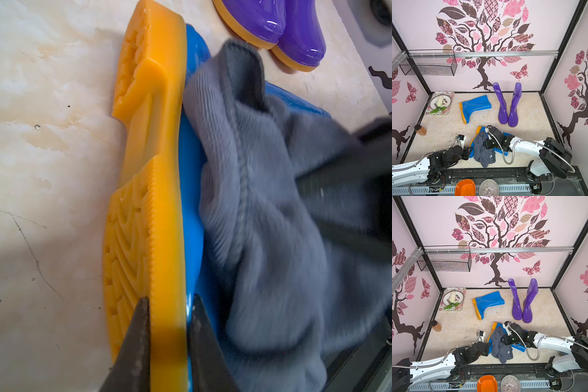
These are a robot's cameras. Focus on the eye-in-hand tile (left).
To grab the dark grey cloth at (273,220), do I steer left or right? Right.
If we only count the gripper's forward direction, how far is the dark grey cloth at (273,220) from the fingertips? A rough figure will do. About 2 centimeters.
